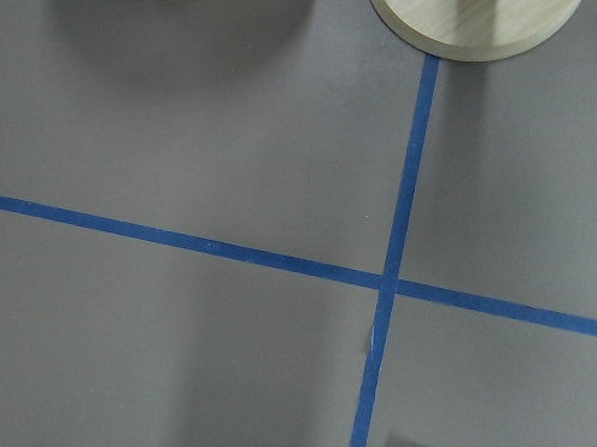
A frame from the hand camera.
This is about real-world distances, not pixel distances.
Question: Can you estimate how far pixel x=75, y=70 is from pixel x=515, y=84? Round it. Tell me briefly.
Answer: The distance of pixel x=515, y=84 from pixel x=75, y=70 is about 31 centimeters.

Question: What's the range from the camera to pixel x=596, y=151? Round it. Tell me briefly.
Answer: Pixel x=596, y=151 has a depth from the camera of 37 centimeters.

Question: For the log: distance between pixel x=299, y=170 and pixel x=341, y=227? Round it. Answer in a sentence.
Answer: A straight line from pixel x=299, y=170 to pixel x=341, y=227 would be 5 centimeters long.

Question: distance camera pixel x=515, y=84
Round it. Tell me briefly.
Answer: The image puts pixel x=515, y=84 at a depth of 38 centimeters.

